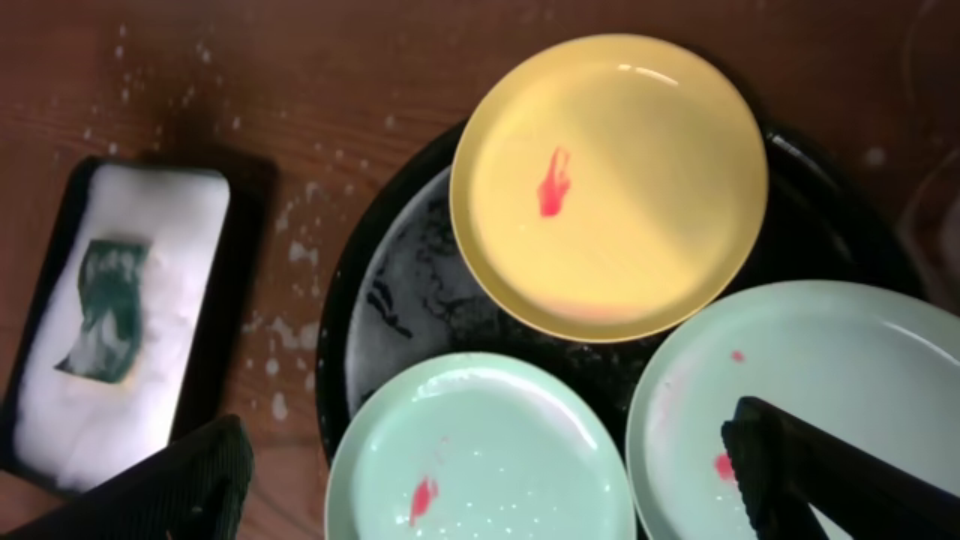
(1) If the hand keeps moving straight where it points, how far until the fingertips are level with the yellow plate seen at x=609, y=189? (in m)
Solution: 0.227 meters
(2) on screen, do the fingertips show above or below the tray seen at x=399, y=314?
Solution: below
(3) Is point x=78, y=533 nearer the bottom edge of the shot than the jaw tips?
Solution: yes
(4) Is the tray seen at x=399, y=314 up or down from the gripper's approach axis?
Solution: down
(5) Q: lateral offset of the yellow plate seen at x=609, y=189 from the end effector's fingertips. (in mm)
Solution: right: 83 millimeters
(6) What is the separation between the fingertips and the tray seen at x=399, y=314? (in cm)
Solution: 26.0 centimeters
